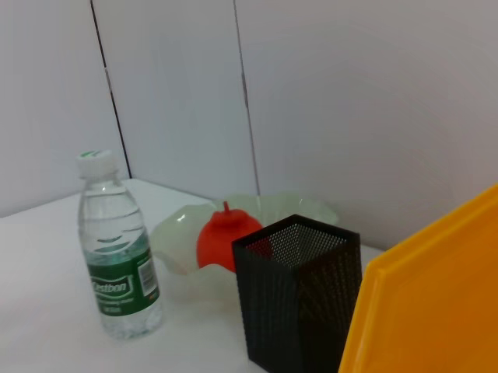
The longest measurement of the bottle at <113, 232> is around 17.9cm.
